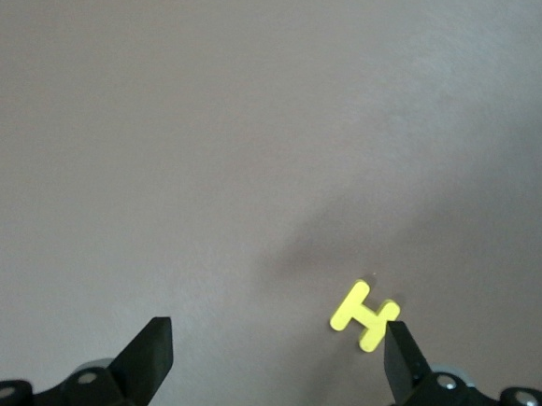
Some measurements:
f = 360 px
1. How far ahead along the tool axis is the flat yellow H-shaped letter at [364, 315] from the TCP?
Roughly 40 mm ahead of the tips.
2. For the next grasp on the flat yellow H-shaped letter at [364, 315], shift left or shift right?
Right, as far as I can tell.
